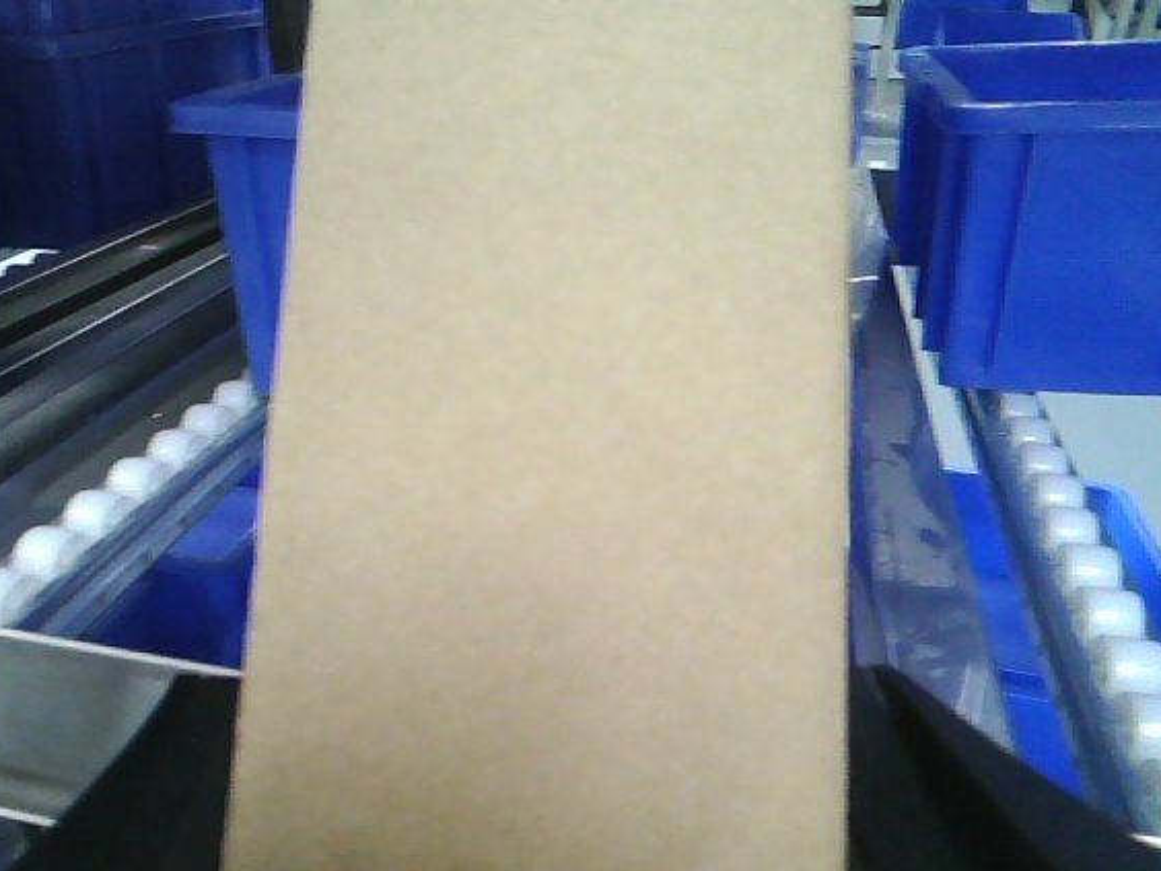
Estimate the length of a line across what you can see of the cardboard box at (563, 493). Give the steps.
Physical size ≈ 5.0 cm
Opposite edges: (264, 491), (846, 496)
Size in the image = sqrt((846 - 264)^2 + (496 - 491)^2) = 582 px
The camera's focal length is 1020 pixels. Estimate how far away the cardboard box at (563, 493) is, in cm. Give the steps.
Depth = focal length * physical size / size in the image = 1020 * 5.0 / 582 = 8.8 cm
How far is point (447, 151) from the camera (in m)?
0.092
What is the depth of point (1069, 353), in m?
0.607
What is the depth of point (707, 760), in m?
0.086
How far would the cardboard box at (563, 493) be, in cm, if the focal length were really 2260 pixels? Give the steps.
Depth = focal length * physical size / size in the image = 2260 * 5.0 / 582 = 19.4 cm
